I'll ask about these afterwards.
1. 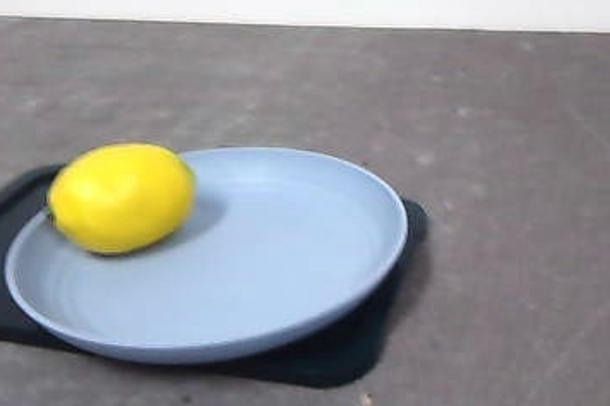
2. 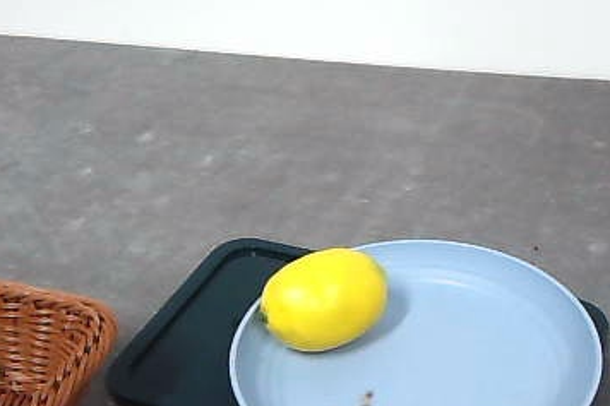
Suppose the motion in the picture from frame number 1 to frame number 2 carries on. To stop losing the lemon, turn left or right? Right.
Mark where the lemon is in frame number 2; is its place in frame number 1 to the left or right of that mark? Left.
